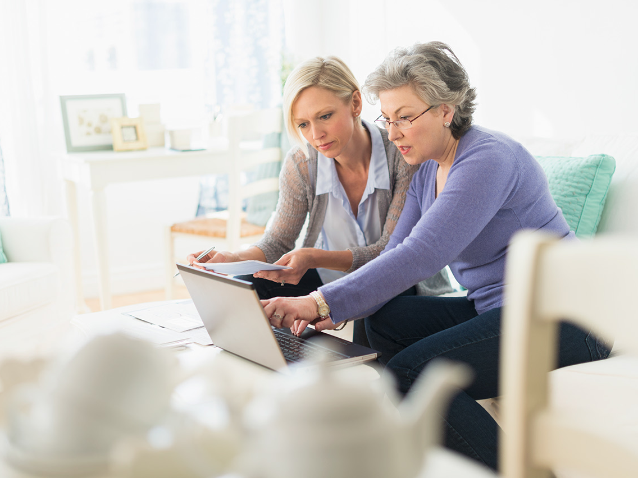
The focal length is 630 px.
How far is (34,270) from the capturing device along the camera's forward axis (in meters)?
2.33

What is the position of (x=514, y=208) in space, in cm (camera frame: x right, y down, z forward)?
(43, -7, 141)

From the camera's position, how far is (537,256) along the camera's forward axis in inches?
24.8

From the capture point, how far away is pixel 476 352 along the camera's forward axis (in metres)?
1.28

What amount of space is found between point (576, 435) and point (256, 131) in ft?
7.84

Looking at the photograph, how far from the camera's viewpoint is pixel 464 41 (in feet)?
9.05

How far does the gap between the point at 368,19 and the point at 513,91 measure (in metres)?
1.23

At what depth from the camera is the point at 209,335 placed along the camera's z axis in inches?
51.6

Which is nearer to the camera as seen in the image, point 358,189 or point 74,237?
point 358,189

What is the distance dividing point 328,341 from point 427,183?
54 centimetres

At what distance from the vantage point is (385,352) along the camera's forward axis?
168cm

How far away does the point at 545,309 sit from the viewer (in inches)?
25.0

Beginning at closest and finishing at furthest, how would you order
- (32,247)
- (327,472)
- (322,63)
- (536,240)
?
(327,472), (536,240), (322,63), (32,247)

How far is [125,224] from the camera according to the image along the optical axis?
3.64 m

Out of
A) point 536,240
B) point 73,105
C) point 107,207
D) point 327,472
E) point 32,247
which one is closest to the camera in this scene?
point 327,472

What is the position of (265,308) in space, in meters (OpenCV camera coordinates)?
(-0.10, 0.13, 1.22)

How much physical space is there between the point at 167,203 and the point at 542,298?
3352 millimetres

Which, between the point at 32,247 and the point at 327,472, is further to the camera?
the point at 32,247

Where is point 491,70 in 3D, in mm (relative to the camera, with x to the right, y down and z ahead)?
(710, -694, 2634)

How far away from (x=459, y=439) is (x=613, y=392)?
0.31 metres

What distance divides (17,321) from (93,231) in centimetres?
105

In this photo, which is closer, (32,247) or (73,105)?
(32,247)

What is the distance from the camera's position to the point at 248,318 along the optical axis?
1082 mm
